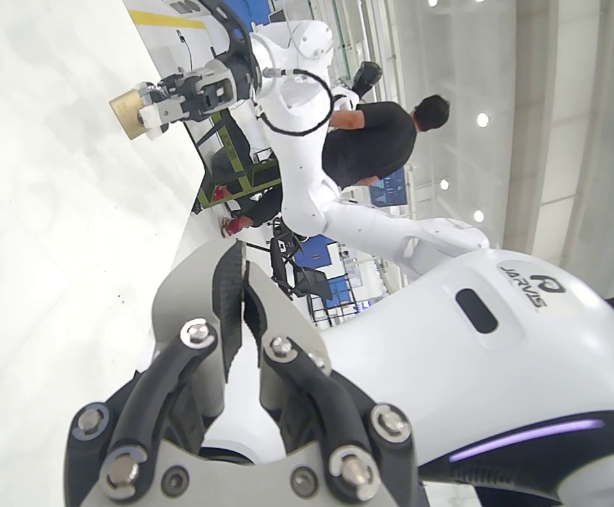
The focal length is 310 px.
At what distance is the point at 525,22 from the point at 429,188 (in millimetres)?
2809

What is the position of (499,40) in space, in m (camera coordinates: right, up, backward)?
(2.120, 2.344, -3.690)

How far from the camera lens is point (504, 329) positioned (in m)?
0.35

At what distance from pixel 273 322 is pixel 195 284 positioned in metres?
0.03

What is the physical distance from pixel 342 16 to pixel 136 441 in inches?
240.16

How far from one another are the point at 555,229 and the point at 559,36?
217.2cm

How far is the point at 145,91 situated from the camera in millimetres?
337

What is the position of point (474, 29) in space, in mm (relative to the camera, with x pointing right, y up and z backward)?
(1972, 2641, -3918)

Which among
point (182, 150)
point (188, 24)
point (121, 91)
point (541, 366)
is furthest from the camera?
point (188, 24)

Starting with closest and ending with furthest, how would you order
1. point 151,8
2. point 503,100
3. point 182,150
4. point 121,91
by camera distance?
point 121,91 < point 182,150 < point 151,8 < point 503,100

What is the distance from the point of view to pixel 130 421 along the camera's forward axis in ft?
0.20

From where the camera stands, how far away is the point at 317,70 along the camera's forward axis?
42.6cm

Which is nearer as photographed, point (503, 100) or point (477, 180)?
point (503, 100)

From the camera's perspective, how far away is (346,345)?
1.426 ft

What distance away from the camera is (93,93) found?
0.39 m

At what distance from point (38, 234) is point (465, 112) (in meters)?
5.34

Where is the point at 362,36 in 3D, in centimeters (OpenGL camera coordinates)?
(85.8, 336.8, -500.0)

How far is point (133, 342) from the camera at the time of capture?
0.34 metres

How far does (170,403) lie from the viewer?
69 mm

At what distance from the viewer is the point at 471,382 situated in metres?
0.34

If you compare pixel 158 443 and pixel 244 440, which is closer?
pixel 158 443

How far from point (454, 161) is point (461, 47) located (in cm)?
158.0

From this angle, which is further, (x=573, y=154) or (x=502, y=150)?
(x=502, y=150)
